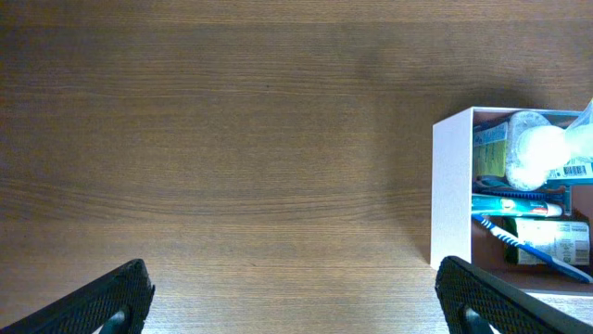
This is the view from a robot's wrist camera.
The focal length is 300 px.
the toothbrush along-axis distance ahead of gripper ... 222 mm
L/R of the toothbrush w.r.t. gripper ... right
